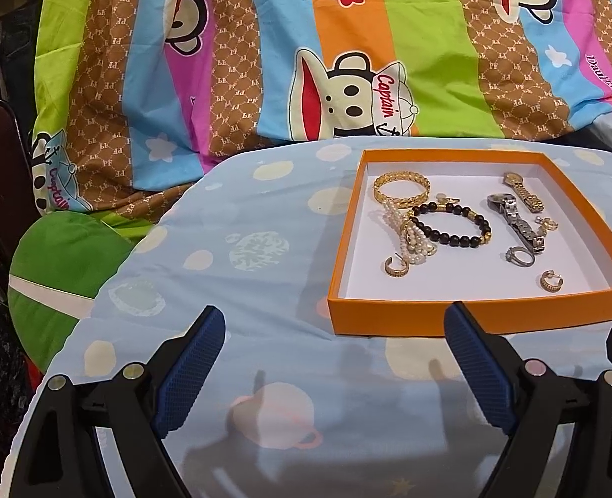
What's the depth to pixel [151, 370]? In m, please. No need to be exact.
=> 0.07 m
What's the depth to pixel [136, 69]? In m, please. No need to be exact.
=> 0.40 m
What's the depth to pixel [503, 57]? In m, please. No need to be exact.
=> 0.38 m
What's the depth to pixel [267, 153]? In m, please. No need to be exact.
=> 0.43 m
